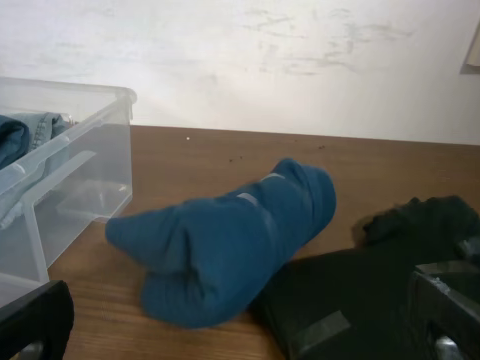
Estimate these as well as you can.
how should the end effector move to reach the grey strip at x=332, y=325, relative to itself
(Unit: centimetres) Tell me briefly.
Go 7.0cm right, 10.7cm down and 8.4cm forward.
